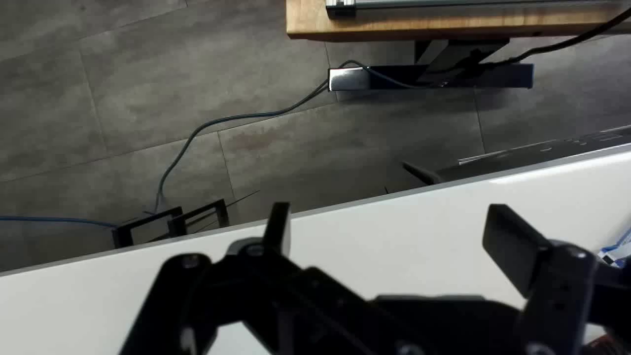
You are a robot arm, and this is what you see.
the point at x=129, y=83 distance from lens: 1.39 metres
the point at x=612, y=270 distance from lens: 0.11 metres
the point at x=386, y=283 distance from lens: 0.45 metres
